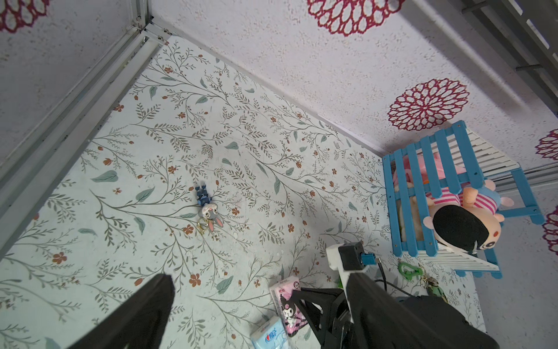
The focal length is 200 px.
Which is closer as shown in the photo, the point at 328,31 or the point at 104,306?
the point at 104,306

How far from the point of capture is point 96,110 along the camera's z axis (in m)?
0.344

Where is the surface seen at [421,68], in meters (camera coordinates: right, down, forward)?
(0.369, -0.231, 0.459)

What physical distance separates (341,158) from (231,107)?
341 mm

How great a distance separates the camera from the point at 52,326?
9.13 inches

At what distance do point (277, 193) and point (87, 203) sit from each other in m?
0.324

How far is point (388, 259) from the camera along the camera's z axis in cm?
51.9

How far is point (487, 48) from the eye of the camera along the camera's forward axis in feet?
1.326

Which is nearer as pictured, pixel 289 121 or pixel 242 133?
pixel 242 133

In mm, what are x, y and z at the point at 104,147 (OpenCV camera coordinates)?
(-266, -38, 322)

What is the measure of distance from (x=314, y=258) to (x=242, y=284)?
0.166 meters

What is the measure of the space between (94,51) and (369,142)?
77.3cm

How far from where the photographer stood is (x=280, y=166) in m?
0.469

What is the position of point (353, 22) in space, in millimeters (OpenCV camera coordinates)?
(187, -300, 415)

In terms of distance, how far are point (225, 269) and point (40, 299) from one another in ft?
0.747

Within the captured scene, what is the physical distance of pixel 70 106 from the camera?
1.118ft

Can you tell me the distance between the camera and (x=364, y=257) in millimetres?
273

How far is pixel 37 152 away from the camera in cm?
29.3

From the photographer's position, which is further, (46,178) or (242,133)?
(242,133)

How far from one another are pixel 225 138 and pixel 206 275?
0.253 meters

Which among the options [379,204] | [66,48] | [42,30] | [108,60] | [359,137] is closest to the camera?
[42,30]

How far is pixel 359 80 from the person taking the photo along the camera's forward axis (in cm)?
51.7

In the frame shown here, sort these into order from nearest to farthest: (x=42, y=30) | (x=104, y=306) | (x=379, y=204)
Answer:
(x=104, y=306) → (x=42, y=30) → (x=379, y=204)
